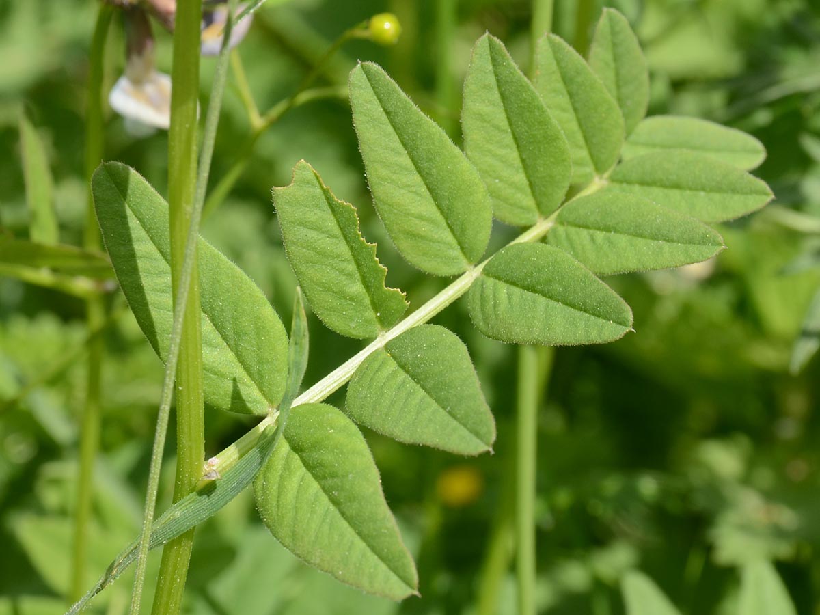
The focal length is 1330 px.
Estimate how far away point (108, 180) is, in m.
0.10
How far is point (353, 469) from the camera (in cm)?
9.9
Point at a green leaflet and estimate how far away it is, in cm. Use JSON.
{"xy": [222, 295], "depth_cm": 10.4}
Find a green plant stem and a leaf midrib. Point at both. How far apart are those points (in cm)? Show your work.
Green plant stem: pixel (402, 325), depth ≈ 10.9 cm
Leaf midrib: pixel (201, 307), depth ≈ 10.3 cm
Offset across the image ≈ 1.6 cm
Depth offset = 10.9 - 10.3 = 0.6 cm
Total distance = √(offset across the image² + depth offset²) = √(1.6² + 0.6²) = 1.7 cm
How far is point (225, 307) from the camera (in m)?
0.10
